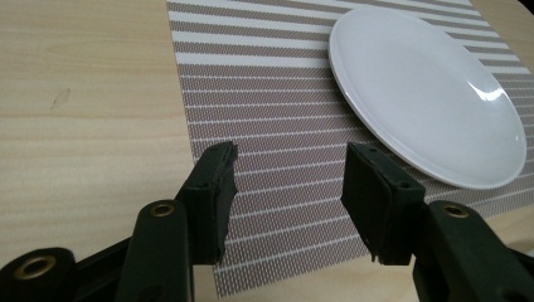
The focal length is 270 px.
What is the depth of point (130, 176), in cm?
14.9
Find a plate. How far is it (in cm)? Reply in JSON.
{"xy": [427, 95], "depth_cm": 26.7}
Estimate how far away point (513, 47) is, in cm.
40.1
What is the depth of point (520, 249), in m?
0.213
